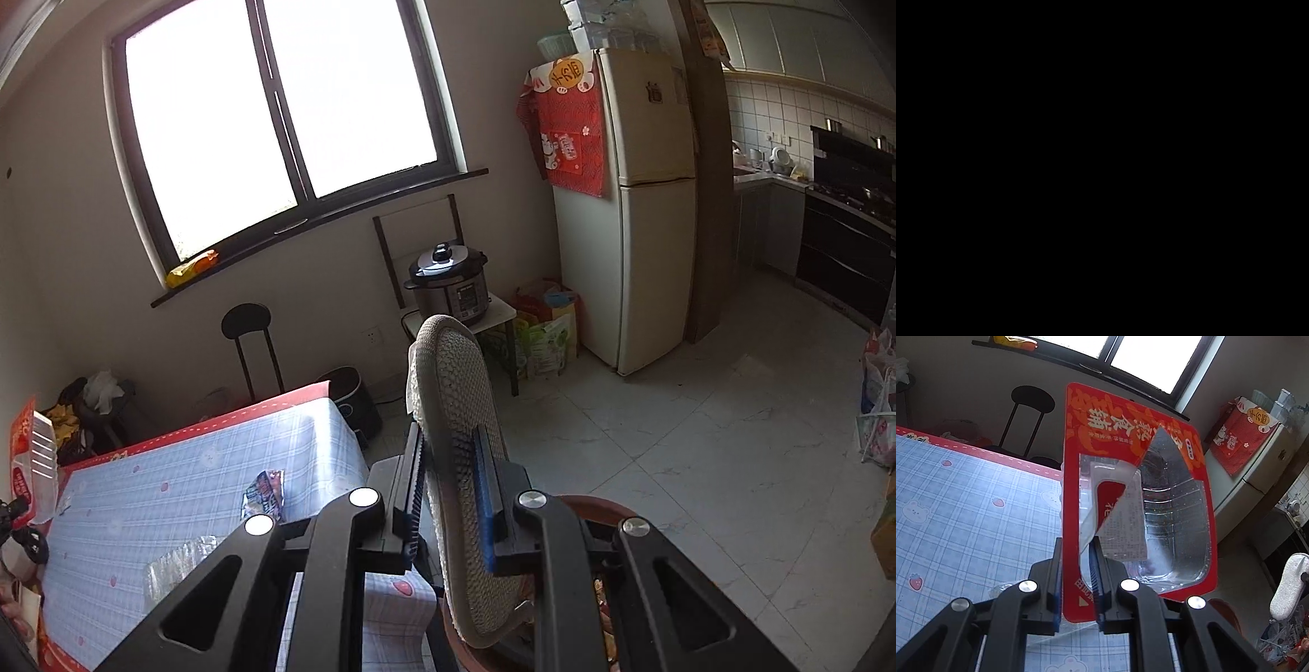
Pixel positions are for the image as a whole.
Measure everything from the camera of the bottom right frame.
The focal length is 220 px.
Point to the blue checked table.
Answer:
(899, 494)

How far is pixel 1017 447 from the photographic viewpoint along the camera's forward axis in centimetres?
135.8

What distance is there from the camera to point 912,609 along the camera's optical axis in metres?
0.20

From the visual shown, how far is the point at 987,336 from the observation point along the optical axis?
782 millimetres

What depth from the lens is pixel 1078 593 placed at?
99mm

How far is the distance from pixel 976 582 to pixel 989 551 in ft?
0.23

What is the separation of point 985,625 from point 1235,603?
2394 mm

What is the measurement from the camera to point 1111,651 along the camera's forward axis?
1.065 feet

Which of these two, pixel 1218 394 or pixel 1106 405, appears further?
pixel 1218 394

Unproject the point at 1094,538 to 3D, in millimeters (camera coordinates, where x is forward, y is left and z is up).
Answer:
(106, 4, -17)

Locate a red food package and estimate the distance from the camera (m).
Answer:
(1133,430), 0.143 m

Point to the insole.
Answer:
[1291, 586]

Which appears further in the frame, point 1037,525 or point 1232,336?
point 1232,336

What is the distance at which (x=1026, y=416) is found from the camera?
3.985 feet

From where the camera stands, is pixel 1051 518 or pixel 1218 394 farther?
pixel 1218 394

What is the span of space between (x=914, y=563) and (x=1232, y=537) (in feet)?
7.31

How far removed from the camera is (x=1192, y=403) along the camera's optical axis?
146.6cm

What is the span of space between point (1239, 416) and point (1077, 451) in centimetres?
176.2

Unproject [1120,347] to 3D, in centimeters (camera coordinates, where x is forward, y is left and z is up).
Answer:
(116.7, -15.3, 101.9)

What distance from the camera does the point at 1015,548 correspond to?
38.9 cm
